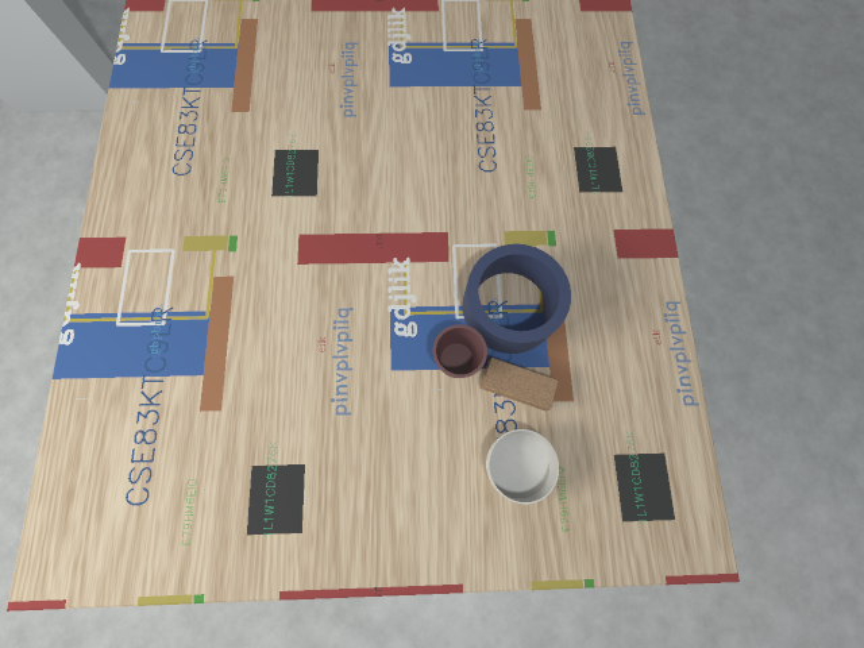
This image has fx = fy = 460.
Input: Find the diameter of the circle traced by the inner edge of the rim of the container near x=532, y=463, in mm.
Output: 61
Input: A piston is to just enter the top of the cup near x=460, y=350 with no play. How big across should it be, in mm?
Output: 44
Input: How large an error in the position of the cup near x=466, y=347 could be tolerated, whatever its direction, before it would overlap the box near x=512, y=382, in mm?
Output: 9
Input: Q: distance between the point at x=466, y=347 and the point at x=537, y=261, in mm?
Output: 109
